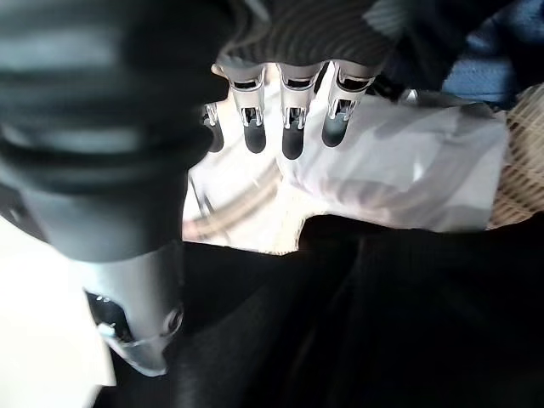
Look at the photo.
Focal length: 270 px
(1) How long would a straight line from the surface at 76,19 to the surface at 109,225 be? Roughly is fine.
Solution: around 4 centimetres
(2) Please tell me the depth of the surface at 137,322 as seen from the camera. Roughly is fine.
Solution: around 8 centimetres
(3) Would the surface at 199,155 be more than 9 centimetres from the camera in this shot? Answer yes or no.
Solution: no
(4) How far into the scene is the surface at 207,59, counting from the camera? Roughly is fine.
Solution: around 5 centimetres
(5) Compare the depth of the surface at 224,91 and the surface at 76,19. Which is farther?
Solution: the surface at 224,91
(6) Work out how far the surface at 199,155 is from the surface at 207,59. Roughly is fine.
Solution: around 2 centimetres
(7) Estimate, in the real 3D scene, the distance from the surface at 137,322 to the surface at 224,91. Roughly is fine.
Solution: around 7 centimetres
